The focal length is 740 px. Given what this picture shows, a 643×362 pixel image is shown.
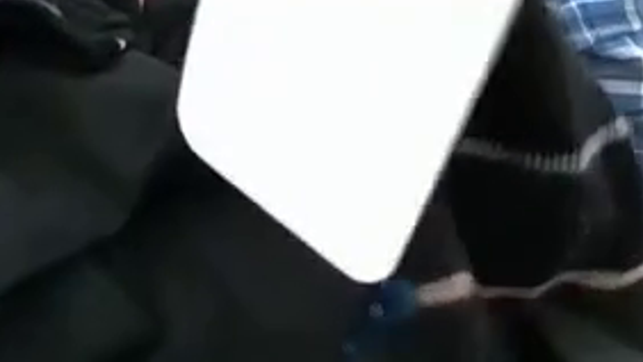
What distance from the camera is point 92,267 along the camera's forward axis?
0.786 feet

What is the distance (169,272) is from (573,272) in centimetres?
17.7

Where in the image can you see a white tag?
[372, 35]

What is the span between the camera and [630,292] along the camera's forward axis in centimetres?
9.2

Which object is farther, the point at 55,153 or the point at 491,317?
the point at 55,153

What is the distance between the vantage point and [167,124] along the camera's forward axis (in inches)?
9.84

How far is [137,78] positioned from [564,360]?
200mm

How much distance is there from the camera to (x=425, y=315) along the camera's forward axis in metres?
0.08

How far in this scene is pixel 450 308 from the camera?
0.08 meters

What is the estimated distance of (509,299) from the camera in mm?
91

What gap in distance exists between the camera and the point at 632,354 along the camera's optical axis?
0.261 ft

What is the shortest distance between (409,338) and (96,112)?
185 millimetres

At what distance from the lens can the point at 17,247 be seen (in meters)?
0.23

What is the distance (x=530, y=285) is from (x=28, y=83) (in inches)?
8.28

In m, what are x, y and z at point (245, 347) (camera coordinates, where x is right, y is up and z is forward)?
(-0.023, -0.052, 0.235)

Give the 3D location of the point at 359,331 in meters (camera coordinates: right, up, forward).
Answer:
(0.012, -0.048, 0.234)

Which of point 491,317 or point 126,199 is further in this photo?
point 126,199
